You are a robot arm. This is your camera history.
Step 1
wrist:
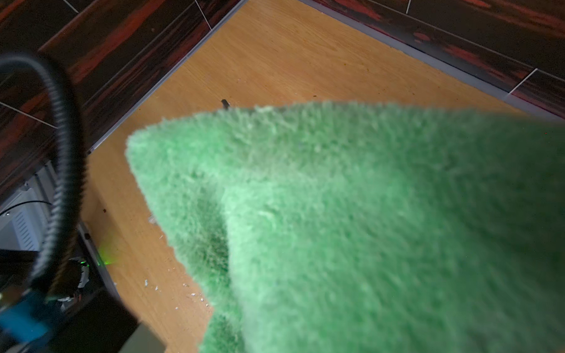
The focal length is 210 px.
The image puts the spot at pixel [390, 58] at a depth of 42.3 centimeters.
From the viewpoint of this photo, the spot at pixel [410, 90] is 39.0 centimeters away.
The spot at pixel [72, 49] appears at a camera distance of 47.2 centimeters.
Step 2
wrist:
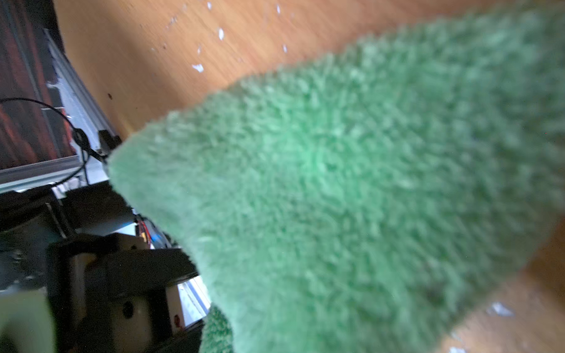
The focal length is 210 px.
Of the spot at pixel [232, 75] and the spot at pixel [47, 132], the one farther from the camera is the spot at pixel [47, 132].
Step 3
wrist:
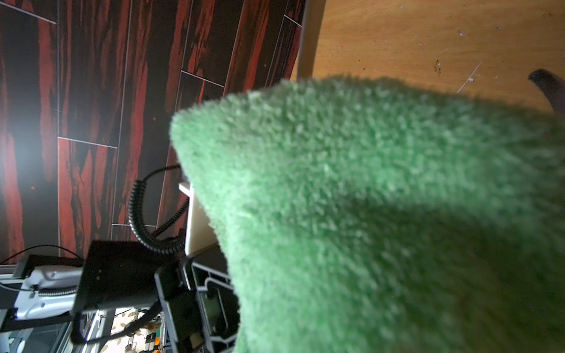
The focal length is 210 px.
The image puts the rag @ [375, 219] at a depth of 4.7 centimeters.
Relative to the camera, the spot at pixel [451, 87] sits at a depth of 22.4 centimeters.
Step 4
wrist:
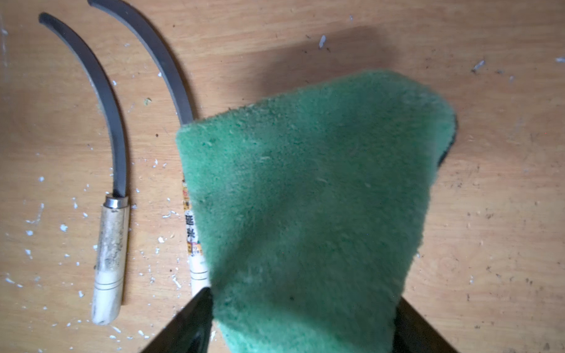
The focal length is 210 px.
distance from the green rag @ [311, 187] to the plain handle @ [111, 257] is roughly 22.9 centimeters
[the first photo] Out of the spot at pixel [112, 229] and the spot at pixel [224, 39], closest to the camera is the spot at pixel [112, 229].
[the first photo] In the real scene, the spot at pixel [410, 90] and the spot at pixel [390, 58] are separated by 8.3 centimeters, point to point.
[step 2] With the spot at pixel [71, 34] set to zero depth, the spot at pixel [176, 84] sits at -13.7 centimeters.
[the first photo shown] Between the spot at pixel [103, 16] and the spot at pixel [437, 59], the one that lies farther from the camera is the spot at pixel [103, 16].
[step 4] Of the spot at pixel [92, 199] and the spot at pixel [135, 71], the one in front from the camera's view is the spot at pixel [135, 71].
